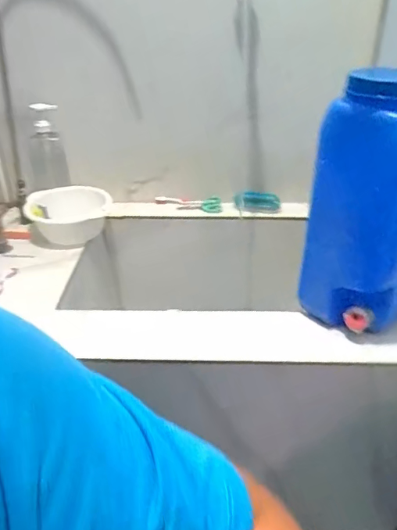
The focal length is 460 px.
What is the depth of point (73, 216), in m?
1.07
